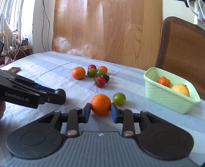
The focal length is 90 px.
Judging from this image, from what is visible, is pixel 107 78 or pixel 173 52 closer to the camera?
pixel 107 78

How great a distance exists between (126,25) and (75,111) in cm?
45.8

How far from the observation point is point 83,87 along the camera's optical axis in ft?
0.799

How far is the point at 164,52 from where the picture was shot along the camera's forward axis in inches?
13.38

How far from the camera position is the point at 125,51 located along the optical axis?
1.490 feet

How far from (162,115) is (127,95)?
10.0 cm

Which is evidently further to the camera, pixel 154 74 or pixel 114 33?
pixel 114 33

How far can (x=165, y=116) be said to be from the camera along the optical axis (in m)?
0.160

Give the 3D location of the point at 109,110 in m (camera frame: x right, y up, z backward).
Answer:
(0.015, -0.042, -0.139)

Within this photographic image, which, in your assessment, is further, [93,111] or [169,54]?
[169,54]

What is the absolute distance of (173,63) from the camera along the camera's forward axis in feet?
1.093

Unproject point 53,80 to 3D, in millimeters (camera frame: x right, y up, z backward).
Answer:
(-137, 4, -258)

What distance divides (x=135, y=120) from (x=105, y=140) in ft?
0.162

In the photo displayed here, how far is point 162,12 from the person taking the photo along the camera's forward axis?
10.92 inches

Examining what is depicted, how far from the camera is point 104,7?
0.400 m

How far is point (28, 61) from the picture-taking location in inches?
16.22

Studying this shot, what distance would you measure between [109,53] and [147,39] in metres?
0.215

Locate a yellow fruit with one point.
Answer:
(181,89)
